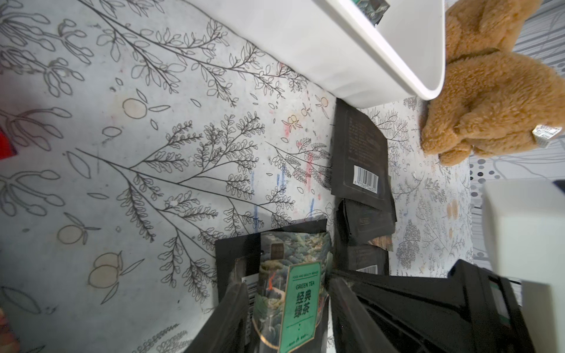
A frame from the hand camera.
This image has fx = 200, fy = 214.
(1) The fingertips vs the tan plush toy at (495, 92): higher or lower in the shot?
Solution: lower
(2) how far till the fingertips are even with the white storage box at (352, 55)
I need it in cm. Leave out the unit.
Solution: 7.1
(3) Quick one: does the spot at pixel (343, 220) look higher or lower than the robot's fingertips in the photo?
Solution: higher
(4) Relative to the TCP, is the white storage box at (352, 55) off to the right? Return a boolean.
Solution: true
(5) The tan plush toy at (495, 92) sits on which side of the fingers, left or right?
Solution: right
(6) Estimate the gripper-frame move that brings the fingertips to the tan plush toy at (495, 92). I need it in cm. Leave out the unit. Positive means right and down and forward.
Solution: [27.1, -6.5, 21.3]
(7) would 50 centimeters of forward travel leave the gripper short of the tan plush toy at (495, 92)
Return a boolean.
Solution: false
